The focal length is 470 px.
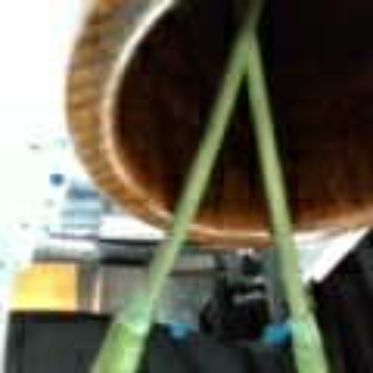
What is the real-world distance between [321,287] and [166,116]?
1.774m

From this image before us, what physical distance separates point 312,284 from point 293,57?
1.788m

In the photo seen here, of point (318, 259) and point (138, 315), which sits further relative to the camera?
point (318, 259)

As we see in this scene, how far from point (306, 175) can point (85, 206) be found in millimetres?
424

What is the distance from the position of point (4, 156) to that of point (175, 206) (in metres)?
0.343

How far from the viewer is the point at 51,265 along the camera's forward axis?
7.266 feet

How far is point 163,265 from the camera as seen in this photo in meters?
0.107

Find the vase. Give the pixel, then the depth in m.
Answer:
(101, 147), 0.091 m

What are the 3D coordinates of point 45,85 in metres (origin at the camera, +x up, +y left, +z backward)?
(0.064, 0.087, -0.265)

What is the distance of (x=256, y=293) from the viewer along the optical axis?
7.136 ft

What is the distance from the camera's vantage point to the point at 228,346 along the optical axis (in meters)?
1.102

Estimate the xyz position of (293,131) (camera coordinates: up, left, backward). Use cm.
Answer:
(2.1, -2.8, -14.1)

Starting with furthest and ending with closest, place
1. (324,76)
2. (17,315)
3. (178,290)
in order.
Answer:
(178,290), (17,315), (324,76)

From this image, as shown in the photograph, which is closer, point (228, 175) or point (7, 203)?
point (228, 175)

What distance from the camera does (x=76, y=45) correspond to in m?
0.073

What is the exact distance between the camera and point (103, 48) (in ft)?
0.240

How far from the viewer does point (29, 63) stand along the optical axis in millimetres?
253

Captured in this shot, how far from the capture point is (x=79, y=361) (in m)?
0.964
